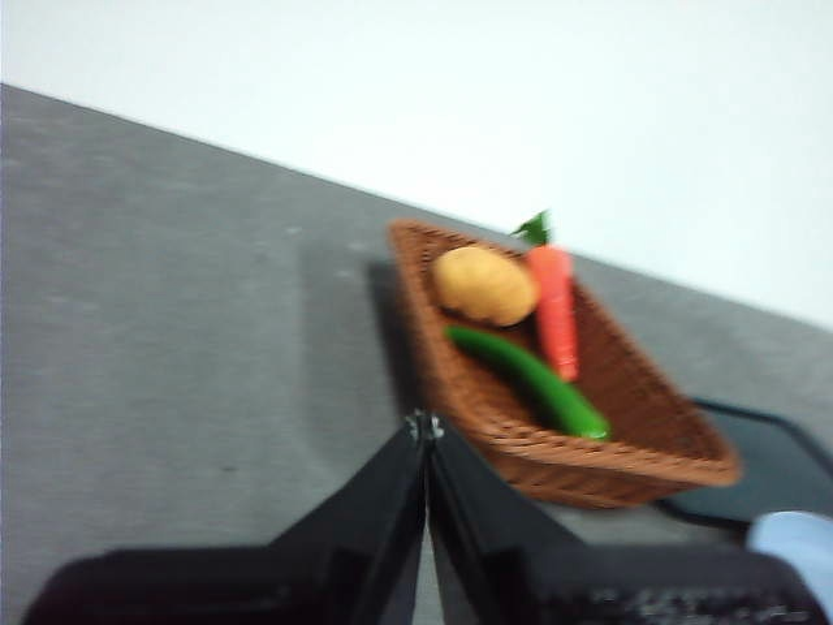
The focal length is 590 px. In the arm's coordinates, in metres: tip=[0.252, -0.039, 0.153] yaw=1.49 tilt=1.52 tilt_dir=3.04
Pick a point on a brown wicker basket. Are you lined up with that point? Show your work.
Brown wicker basket: at (579, 472)
Spot straight below the gripper: below the picture
Error right in the picture ≈ 0.121 m
Error up in the picture ≈ 0.143 m
Picture right, in the arm's axes = (cos(yaw), sin(yaw)) = (cos(1.49), sin(1.49)) = (0.081, 0.997)
Picture up, in the arm's axes = (-sin(yaw), cos(yaw)) = (-0.997, 0.081)
Move = error right × picture right + error up × picture up = 0.121 × (0.081, 0.997) + 0.143 × (-0.997, 0.081) = (-0.133, 0.132) m
Target = tip + move = (0.252, -0.039) + (-0.133, 0.132) = (0.119, 0.093) m
Length of the move = √((-0.133)² + 0.132²) = 0.187 m
Lined up (within 0.02 m)? 0.187 ≥ 0.02, so no
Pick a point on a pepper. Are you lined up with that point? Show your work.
Pepper: at (570, 413)
Spot straight below the gripper: below the picture
Error right in the picture ≈ 0.133 m
Error up in the picture ≈ 0.208 m
Picture right, in the arm's axes = (cos(yaw), sin(yaw)) = (cos(1.49), sin(1.49)) = (0.081, 0.997)
Picture up, in the arm's axes = (-sin(yaw), cos(yaw)) = (-0.997, 0.081)
Move = error right × picture right + error up × picture up = 0.133 × (0.081, 0.997) + 0.208 × (-0.997, 0.081) = (-0.197, 0.149) m
Target = tip + move = (0.252, -0.039) + (-0.197, 0.149) = (0.055, 0.110) m
Length of the move = √((-0.197)² + 0.149²) = 0.247 m
Lined up (within 0.02 m)? 0.247 ≥ 0.02, so no
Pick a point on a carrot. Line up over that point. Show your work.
Carrot: at (551, 266)
Spot straight below the gripper: below the picture
Error right in the picture ≈ 0.135 m
Error up in the picture ≈ 0.379 m
Picture right, in the arm's axes = (cos(yaw), sin(yaw)) = (cos(1.49), sin(1.49)) = (0.081, 0.997)
Picture up, in the arm's axes = (-sin(yaw), cos(yaw)) = (-0.997, 0.081)
Move = error right × picture right + error up × picture up = 0.135 × (0.081, 0.997) + 0.379 × (-0.997, 0.081) = (-0.367, 0.165) m
Target = tip + move = (0.252, -0.039) + (-0.367, 0.165) = (-0.115, 0.126) m
Length of the move = √((-0.367)² + 0.165²) = 0.402 m
Already lined up (within 0.02 m)? 0.402 ≥ 0.02, so no
